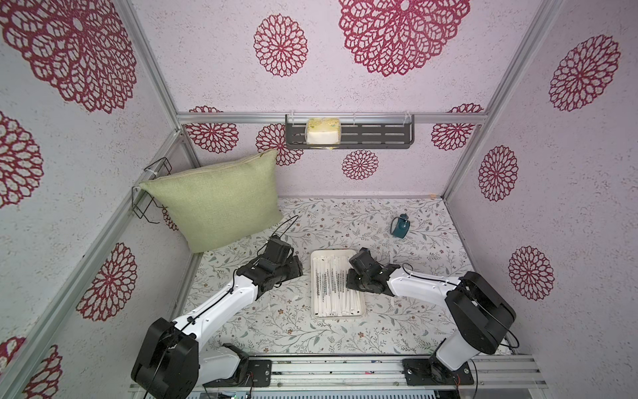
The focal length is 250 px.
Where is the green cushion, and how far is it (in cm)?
(237, 198), 83.4 cm
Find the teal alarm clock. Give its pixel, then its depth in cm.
(403, 223), 102.3 cm
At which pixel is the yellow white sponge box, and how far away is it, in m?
(324, 133), 0.921 m
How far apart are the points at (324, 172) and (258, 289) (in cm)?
74.0
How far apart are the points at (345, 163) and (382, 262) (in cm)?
47.8
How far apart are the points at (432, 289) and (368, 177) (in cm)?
77.7
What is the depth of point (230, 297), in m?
0.52
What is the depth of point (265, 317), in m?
0.87
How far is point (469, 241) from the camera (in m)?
1.12
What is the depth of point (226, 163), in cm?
83.8
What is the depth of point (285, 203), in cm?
122.1
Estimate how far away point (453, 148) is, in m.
1.09
